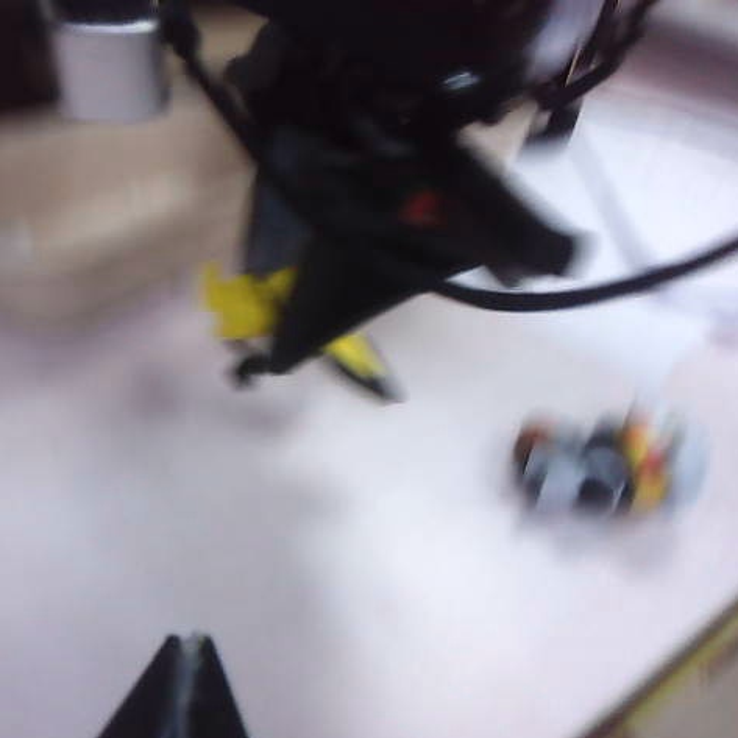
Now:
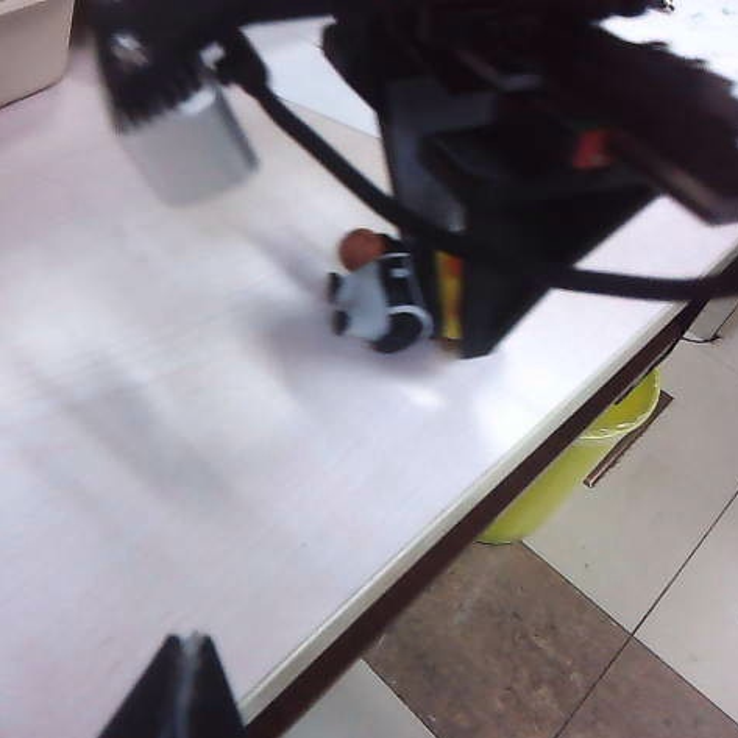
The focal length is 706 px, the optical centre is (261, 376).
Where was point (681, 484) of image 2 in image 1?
out of view
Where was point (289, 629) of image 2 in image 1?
out of view
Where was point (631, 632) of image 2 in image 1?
out of view
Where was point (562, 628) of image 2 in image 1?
out of view
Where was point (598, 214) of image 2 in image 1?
moved
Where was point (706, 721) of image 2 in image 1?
out of view
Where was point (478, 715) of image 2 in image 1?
out of view
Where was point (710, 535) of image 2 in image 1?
out of view
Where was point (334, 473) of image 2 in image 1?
[502, 644]
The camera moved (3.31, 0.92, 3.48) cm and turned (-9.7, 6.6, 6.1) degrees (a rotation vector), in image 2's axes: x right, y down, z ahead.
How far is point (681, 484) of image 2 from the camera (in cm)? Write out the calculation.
In image 1: out of view, so can't triangulate
Depth ≈ 110.4 cm
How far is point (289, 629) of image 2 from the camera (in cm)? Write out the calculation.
In image 1: out of view, so can't triangulate
Depth ≈ 17.2 cm
